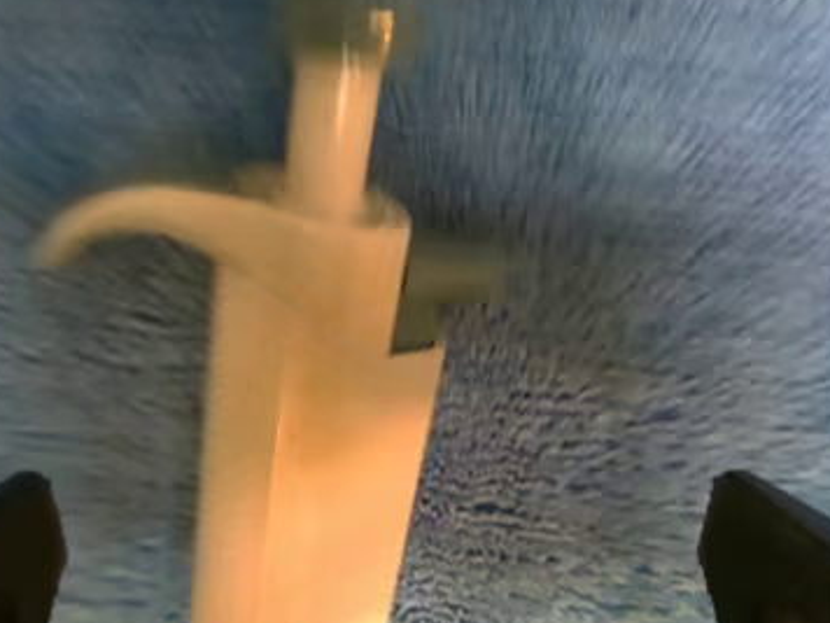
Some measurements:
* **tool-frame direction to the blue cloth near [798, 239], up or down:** up
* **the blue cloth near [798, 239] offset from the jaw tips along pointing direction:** 0.02 meters
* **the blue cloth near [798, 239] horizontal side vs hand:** right
